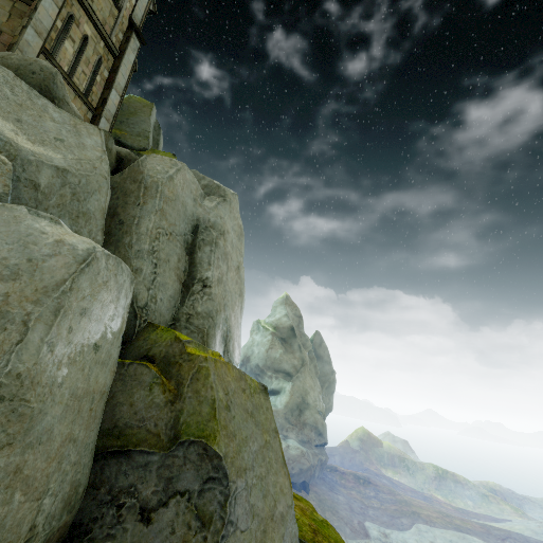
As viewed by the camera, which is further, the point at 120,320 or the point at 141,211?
the point at 141,211

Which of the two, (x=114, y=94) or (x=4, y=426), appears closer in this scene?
(x=4, y=426)

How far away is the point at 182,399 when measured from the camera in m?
7.67

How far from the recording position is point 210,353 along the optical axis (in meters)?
9.73

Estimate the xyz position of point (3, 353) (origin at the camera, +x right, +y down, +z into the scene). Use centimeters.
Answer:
(-323, 98, 387)

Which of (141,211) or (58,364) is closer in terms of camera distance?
(58,364)

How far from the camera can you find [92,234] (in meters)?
8.84

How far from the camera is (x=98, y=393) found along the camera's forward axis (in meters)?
6.02

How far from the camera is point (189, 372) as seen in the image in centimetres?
821

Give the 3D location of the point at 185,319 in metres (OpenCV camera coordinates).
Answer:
(-3.03, 1.66, 11.71)

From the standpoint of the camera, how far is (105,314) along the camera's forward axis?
5.74 metres

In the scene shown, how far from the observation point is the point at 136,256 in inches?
402

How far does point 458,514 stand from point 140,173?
66.4m

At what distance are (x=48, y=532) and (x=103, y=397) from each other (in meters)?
2.02

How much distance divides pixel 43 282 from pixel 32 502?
300 centimetres

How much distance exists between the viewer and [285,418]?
51.2 m

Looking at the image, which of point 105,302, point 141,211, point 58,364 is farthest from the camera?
point 141,211

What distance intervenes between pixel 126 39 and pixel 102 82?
9.73ft

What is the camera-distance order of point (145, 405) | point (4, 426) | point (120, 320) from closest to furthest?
point (4, 426) < point (120, 320) < point (145, 405)

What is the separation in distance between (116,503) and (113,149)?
34.9ft

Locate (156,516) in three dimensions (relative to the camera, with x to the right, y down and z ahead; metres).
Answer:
(-2.25, 4.71, 6.55)

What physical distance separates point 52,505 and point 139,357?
4191 mm

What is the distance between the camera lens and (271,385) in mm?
56214
